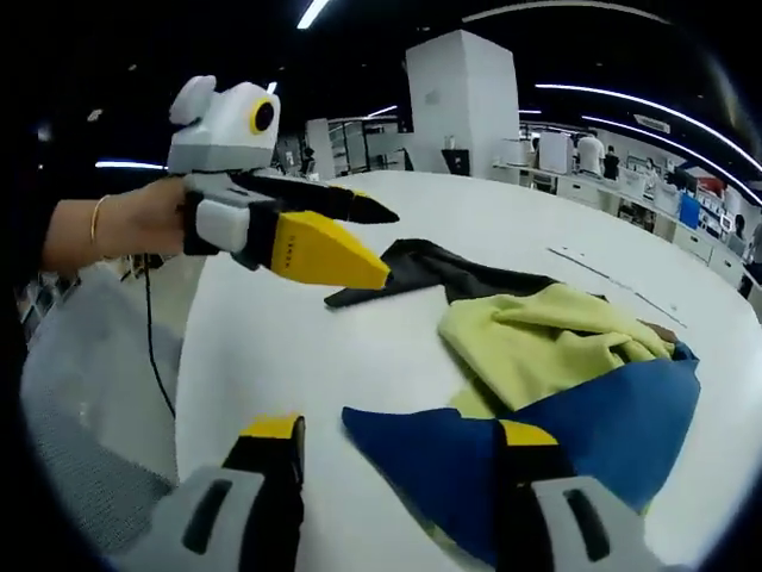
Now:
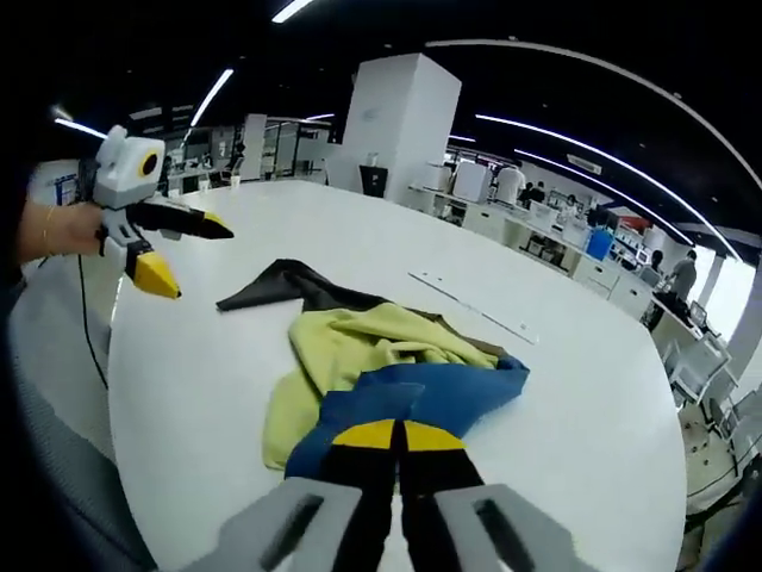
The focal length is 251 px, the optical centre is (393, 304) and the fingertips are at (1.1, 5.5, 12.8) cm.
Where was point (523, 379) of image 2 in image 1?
[695, 371]
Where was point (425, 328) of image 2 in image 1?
[613, 314]
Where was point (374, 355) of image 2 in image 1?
[575, 354]
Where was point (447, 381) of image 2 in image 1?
[666, 383]
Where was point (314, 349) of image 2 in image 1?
[486, 350]
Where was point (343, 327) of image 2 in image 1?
[510, 318]
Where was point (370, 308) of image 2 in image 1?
[537, 291]
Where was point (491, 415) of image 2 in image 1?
[693, 420]
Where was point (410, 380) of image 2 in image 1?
[640, 387]
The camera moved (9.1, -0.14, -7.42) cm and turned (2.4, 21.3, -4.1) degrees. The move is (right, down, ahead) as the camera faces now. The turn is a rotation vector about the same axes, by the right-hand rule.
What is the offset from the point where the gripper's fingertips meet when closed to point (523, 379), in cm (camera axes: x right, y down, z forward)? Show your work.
In image 1: (695, 371)
Lens distortion: too large to triangulate
Depth ≈ 28.7 cm
Right of the camera ≈ 16.9 cm
Down from the camera ≈ 9.8 cm
From the fingertips = (right, down, depth) − fingertips = (16.9, 9.8, 28.7) − (1.1, 5.5, 12.8) = (15.8, 4.3, 15.9) cm
Is that point where the fingertips would close? no
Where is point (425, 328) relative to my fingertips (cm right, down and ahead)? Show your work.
In image 1: (613, 314)
Lens distortion: too large to triangulate
Depth ≈ 32.3 cm
Right of the camera = (x − centre x) × depth / focal length = (425 − 393) × 32.3 / 251 = 4.1 cm
Down from the camera = (y − centre y) × depth / focal length = (328 − 304) × 32.3 / 251 = 3.1 cm
From the fingertips = (right, down, depth) − fingertips = (4.1, 3.1, 32.3) − (1.1, 5.5, 12.8) = (3.0, -2.4, 19.5) cm
Is that point where the fingertips would close? no
